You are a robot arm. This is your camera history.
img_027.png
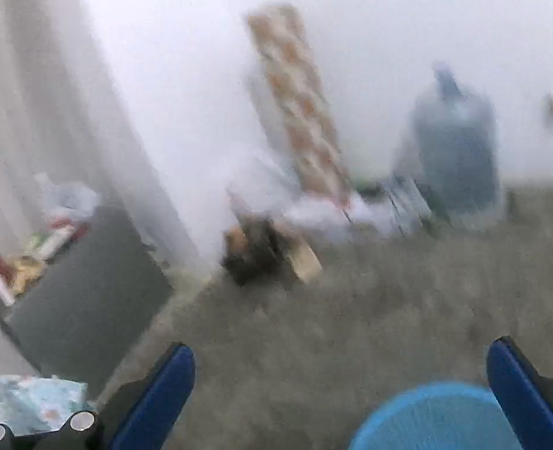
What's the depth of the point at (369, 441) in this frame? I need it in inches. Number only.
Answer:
16.5
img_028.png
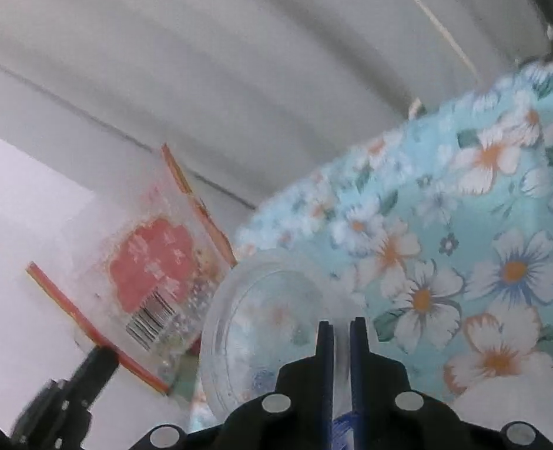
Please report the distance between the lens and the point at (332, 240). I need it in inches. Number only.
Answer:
14.8
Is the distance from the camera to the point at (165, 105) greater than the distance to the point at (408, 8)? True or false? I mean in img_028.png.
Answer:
True.
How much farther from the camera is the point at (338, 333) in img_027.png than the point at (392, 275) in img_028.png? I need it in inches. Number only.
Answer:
23.9
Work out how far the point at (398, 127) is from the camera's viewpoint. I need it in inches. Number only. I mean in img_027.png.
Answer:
48.1
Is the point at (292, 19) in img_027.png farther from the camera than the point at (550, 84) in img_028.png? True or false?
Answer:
True.
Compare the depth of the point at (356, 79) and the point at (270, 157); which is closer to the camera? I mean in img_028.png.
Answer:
point at (356, 79)
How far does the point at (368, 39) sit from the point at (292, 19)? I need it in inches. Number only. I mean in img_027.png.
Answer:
10.3
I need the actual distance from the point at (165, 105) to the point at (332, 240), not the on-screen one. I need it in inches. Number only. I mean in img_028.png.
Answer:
42.1
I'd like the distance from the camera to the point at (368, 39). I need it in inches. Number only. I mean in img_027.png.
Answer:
42.8
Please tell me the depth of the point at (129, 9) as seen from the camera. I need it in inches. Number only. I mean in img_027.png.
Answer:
40.0
